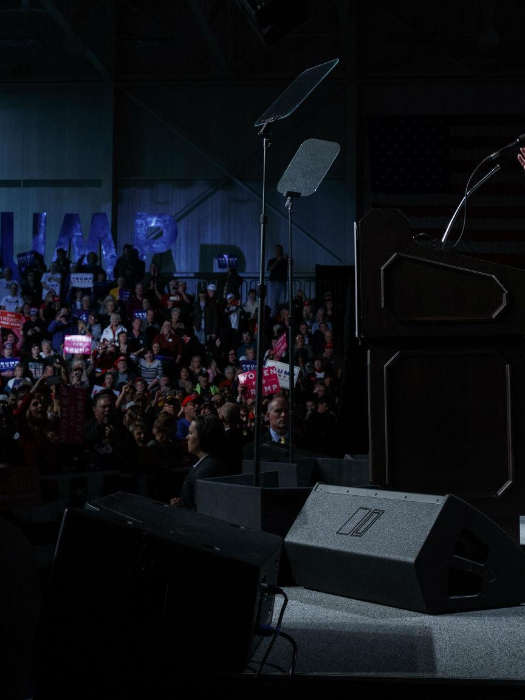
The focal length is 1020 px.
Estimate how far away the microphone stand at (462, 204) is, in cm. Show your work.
Edge pixels: (498, 162), (440, 246)
Physical size ≈ 33.8 cm
Size in the image = √((498 - 440)² + (246 - 162)²) = 102 px
Depth = focal length · physical size / size in the image = 1020 · 33.8 / 102 = 338.0 cm
